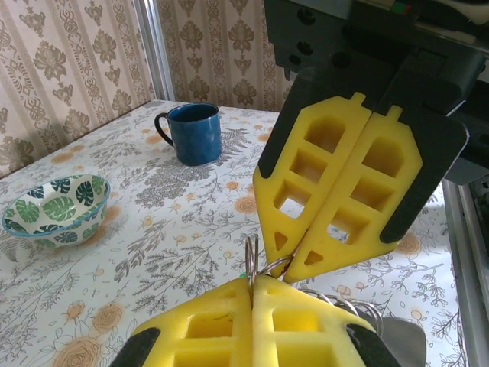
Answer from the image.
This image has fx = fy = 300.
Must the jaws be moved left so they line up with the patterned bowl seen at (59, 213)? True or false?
True.
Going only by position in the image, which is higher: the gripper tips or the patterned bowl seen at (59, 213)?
In the image, the patterned bowl seen at (59, 213) appears higher than the gripper tips.
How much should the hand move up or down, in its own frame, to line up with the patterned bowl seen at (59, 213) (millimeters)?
You'd move 144 millimeters down.
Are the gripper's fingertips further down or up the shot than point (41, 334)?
The gripper's fingertips are further up in the shot.
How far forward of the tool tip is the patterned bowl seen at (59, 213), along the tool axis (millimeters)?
Looks like 281 millimeters.
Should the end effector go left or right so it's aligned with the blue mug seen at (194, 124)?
My answer: left.
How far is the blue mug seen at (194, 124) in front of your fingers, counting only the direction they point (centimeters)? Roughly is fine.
40 centimeters in the pointing direction.
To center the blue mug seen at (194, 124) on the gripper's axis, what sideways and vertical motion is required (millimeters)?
The gripper should go 87 millimeters left and 50 millimeters down.
